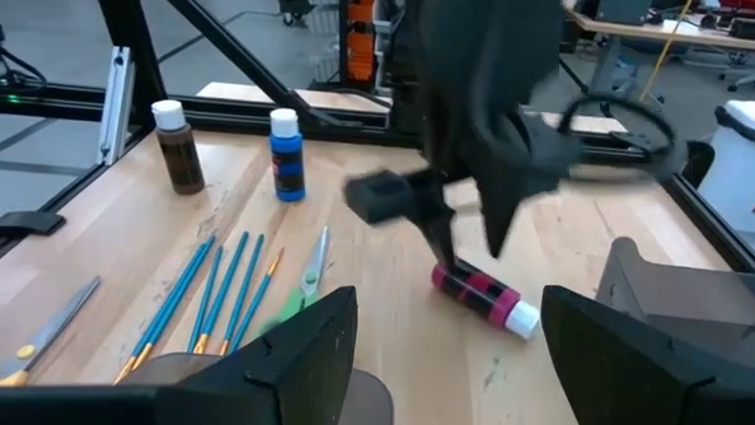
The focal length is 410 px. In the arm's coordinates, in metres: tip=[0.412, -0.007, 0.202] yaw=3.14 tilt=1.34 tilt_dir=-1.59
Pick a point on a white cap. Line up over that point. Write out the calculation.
White cap: at (524, 316)
Where the gripper would land: below the picture
Gap right in the picture ≈ 0.095 m
Gap up in the picture ≈ 0.159 m
Picture right, in the arm's axes = (cos(yaw), sin(yaw)) = (cos(3.14), sin(3.14)) = (-1.000, 0.002)
Picture up, in the arm's axes = (-sin(yaw), cos(yaw)) = (-0.002, -1.000)
Move = gap right × picture right + gap up × picture up = 0.095 × (-1.000, 0.002) + 0.159 × (-0.002, -1.000) = (-0.095, -0.159) m
New position = tip + move = (0.412, -0.007) + (-0.095, -0.159) = (0.317, -0.166) m
Distance to move = √((-0.095)² + (-0.159)²) = 0.185 m
Lined up already (within 0.02 m)? 0.185 ≥ 0.02, so no
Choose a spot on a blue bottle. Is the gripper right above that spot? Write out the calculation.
Blue bottle: at (286, 138)
Where the gripper would land: below the picture
Gap right in the picture ≈ -0.132 m
Gap up in the picture ≈ 0.323 m
Picture right, in the arm's axes = (cos(yaw), sin(yaw)) = (cos(3.14), sin(3.14)) = (-1.000, 0.002)
Picture up, in the arm's axes = (-sin(yaw), cos(yaw)) = (-0.002, -1.000)
Move = gap right × picture right + gap up × picture up = -0.132 × (-1.000, 0.002) + 0.323 × (-0.002, -1.000) = (0.131, -0.323) m
New position = tip + move = (0.412, -0.007) + (0.131, -0.323) = (0.543, -0.330) m
Distance to move = √(0.131² + (-0.323)²) = 0.349 m
Lined up (within 0.02 m)? 0.349 ≥ 0.02, so no
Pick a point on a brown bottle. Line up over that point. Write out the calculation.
Brown bottle: at (173, 131)
Where the gripper would land: below the picture
Gap right in the picture ≈ -0.247 m
Gap up in the picture ≈ 0.322 m
Picture right, in the arm's axes = (cos(yaw), sin(yaw)) = (cos(3.14), sin(3.14)) = (-1.000, 0.002)
Picture up, in the arm's axes = (-sin(yaw), cos(yaw)) = (-0.002, -1.000)
Move = gap right × picture right + gap up × picture up = -0.247 × (-1.000, 0.002) + 0.322 × (-0.002, -1.000) = (0.246, -0.322) m
New position = tip + move = (0.412, -0.007) + (0.246, -0.322) = (0.658, -0.329) m
Distance to move = √(0.246² + (-0.322)²) = 0.405 m
Lined up already (within 0.02 m)? 0.405 ≥ 0.02, so no
